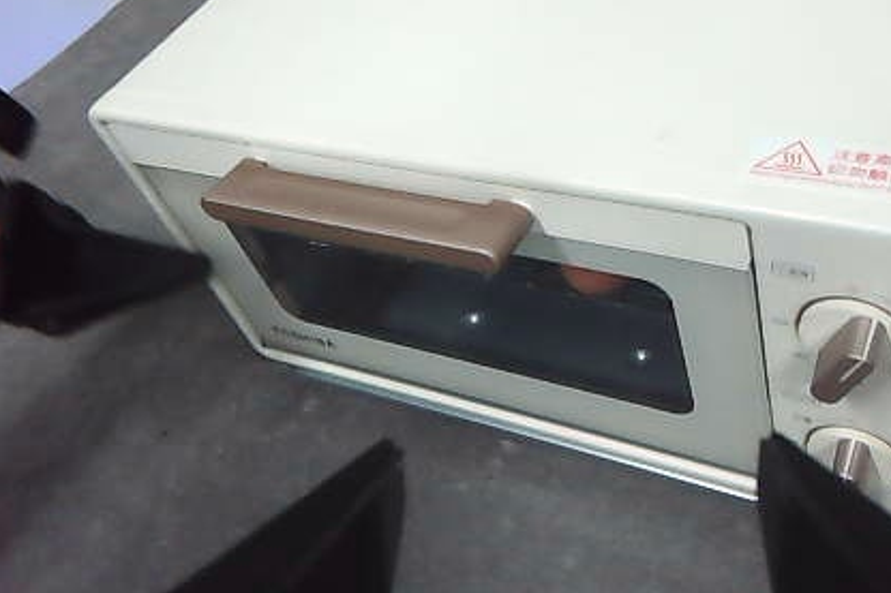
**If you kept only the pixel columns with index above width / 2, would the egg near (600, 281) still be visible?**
Yes.

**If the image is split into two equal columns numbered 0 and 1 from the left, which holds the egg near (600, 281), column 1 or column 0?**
Column 1.

